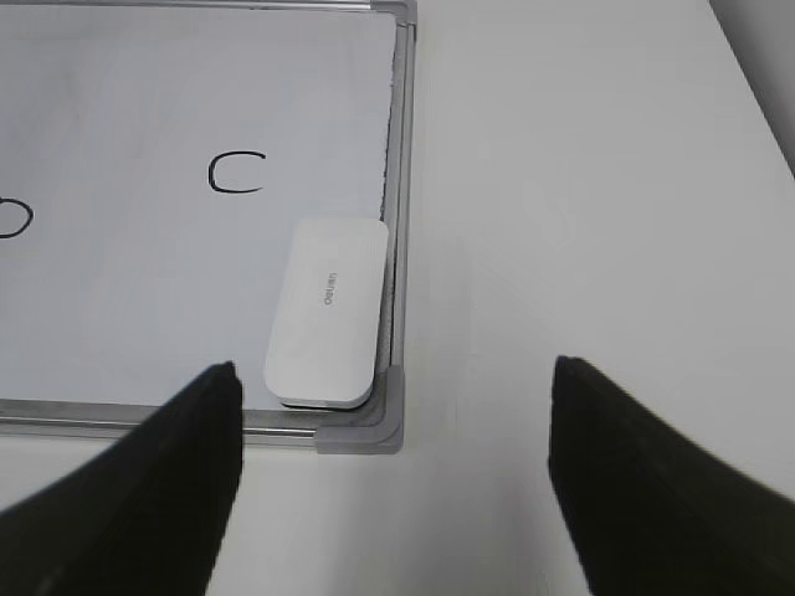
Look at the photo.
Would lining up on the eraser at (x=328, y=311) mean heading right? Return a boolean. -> false
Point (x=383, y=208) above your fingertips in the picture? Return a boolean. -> true
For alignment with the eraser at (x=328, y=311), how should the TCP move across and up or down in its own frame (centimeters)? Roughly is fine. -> left by 3 cm / down by 9 cm
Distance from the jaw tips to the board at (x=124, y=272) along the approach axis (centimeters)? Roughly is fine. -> 27 cm
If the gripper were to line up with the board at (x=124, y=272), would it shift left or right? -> left
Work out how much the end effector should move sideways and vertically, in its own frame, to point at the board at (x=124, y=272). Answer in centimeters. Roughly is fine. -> left by 17 cm / down by 9 cm
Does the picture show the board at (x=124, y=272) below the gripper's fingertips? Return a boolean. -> false
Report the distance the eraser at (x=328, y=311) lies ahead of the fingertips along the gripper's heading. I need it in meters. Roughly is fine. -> 0.21 m
